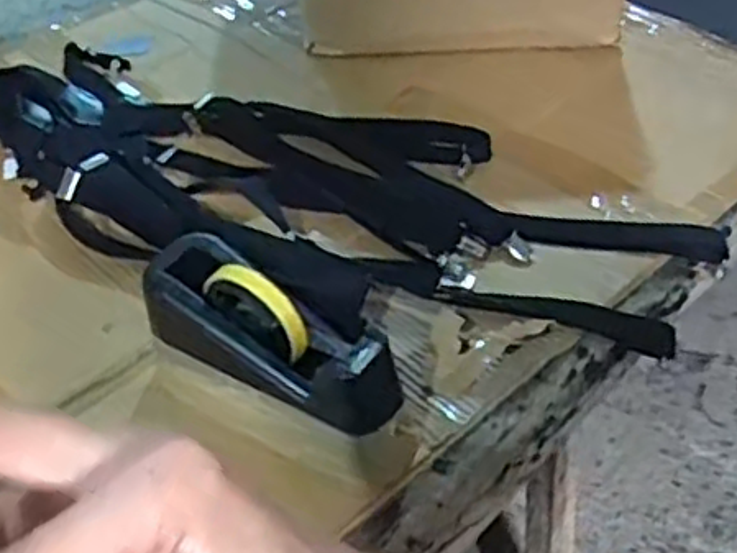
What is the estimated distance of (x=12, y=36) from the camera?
1.12 m

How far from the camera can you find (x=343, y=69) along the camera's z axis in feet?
3.30

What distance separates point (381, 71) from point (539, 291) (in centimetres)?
37.4

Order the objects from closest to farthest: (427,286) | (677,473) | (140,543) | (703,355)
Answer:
(140,543) < (427,286) < (677,473) < (703,355)

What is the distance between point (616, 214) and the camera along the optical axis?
80.9 cm

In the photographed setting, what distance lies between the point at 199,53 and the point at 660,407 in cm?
105.1

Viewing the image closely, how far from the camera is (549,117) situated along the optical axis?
0.93 metres

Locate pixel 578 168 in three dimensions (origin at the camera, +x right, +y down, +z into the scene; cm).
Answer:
(19.4, -10.0, 84.4)

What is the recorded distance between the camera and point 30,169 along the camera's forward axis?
882mm

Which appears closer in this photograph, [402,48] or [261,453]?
[261,453]

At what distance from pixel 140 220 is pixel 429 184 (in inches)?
10.26

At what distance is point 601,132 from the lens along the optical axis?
88.1 centimetres

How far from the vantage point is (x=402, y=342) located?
28.60 inches

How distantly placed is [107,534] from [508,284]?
561 millimetres

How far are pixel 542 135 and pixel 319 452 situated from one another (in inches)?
16.32

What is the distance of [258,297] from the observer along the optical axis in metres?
0.62

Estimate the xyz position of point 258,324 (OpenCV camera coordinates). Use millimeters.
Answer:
(-74, 31, 627)

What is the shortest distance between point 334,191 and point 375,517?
12.51 inches

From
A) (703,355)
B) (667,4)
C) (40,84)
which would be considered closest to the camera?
(40,84)

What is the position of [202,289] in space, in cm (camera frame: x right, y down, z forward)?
(-11.5, 0.9, 64.6)

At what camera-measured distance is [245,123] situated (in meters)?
0.92

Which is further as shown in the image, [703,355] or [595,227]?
[703,355]

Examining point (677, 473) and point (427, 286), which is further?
point (677, 473)
